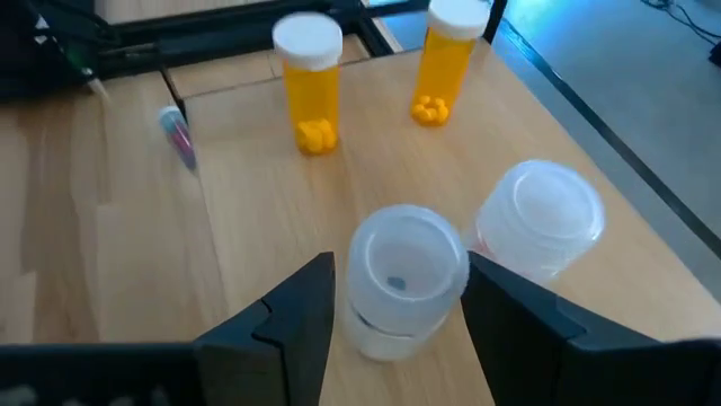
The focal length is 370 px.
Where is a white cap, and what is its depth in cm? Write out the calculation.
Position in the image: (306, 32)
Edge pixels: (274, 41), (341, 41)
Size in the image = 341 − 274 = 67 px
Physical size ≈ 2.6 cm
Depth = focal length × physical size ÷ size in the image = 370 × 2.6 ÷ 67 = 14.4 cm
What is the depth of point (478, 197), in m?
0.180
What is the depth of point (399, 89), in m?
0.216
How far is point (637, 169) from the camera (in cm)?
153.8
